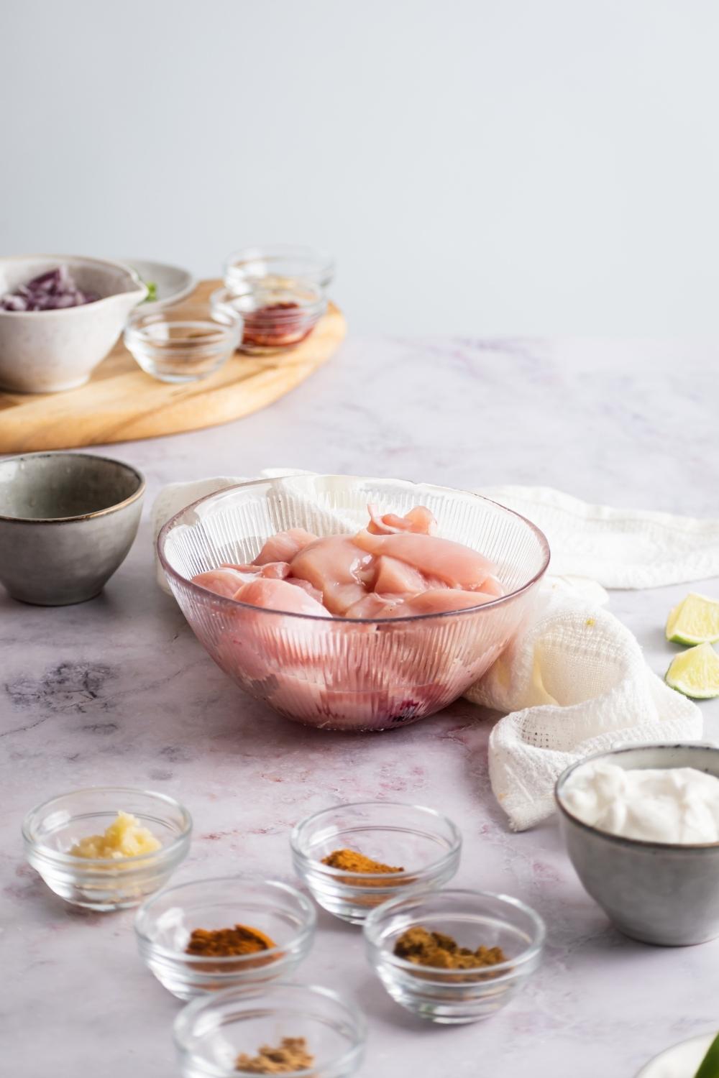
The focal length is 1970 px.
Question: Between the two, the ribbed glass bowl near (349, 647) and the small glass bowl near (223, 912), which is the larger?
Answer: The ribbed glass bowl is physically larger.

